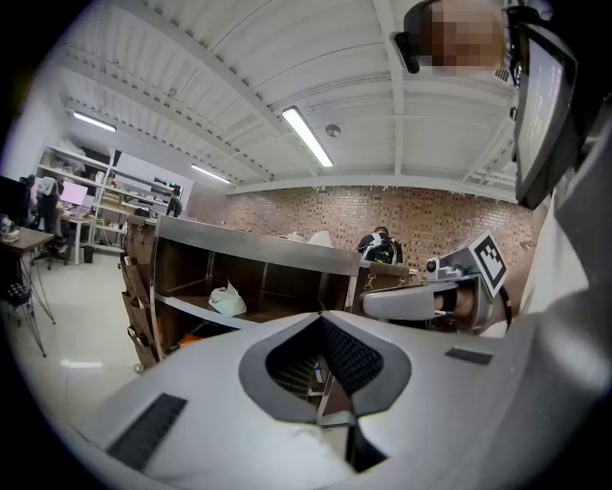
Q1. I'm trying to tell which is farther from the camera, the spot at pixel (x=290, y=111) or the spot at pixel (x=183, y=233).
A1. The spot at pixel (x=290, y=111).

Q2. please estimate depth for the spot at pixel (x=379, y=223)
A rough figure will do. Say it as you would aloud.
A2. Two hundred thirty centimetres.

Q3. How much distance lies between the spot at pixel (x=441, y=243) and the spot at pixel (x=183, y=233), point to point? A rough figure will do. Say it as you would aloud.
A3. Two hundred eighty-five centimetres.

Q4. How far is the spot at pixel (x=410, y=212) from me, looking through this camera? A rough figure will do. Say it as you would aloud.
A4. Two hundred twelve centimetres.

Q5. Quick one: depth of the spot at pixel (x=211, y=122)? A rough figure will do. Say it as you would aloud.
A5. One hundred sixty-nine centimetres.

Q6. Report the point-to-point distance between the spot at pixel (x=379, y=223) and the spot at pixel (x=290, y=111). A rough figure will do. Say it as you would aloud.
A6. Two hundred four centimetres.

